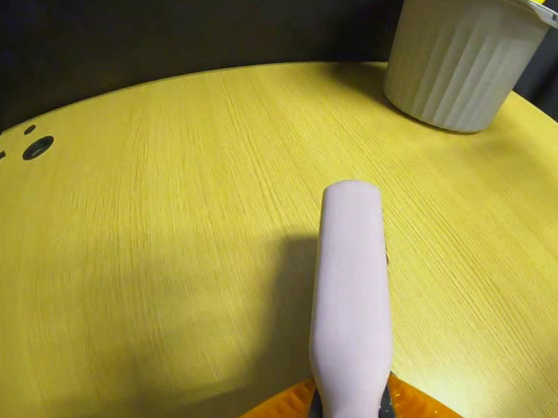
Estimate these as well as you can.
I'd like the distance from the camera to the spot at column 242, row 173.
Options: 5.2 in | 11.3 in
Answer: 11.3 in
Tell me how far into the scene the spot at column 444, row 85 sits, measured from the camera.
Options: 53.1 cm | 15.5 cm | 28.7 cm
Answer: 28.7 cm
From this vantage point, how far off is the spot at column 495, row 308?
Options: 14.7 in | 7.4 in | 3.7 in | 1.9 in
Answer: 7.4 in
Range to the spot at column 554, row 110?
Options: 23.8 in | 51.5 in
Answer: 23.8 in
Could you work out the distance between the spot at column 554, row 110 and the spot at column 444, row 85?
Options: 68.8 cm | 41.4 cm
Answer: 68.8 cm
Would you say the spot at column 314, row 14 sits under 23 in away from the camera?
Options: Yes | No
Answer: Yes
